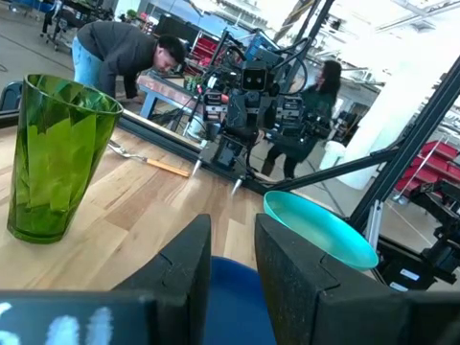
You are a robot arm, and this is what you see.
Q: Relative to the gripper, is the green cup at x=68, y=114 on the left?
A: yes
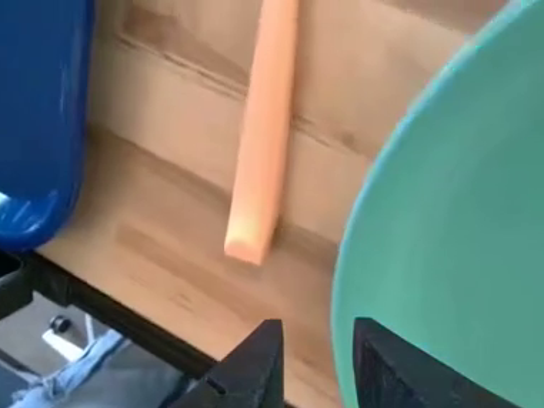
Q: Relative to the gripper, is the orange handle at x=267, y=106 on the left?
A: yes
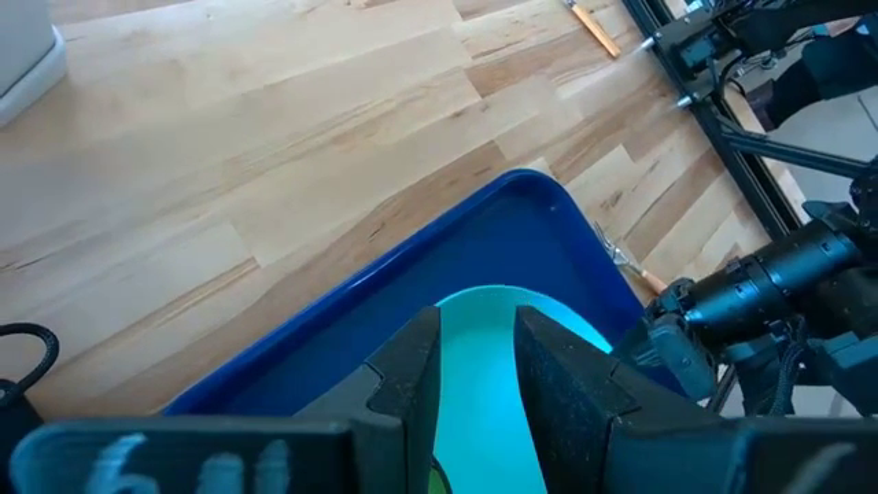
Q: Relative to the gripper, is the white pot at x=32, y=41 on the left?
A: yes
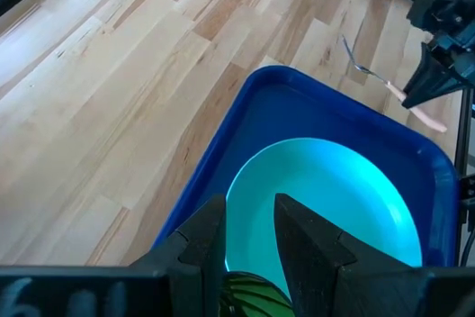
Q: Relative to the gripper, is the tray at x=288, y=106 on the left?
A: no
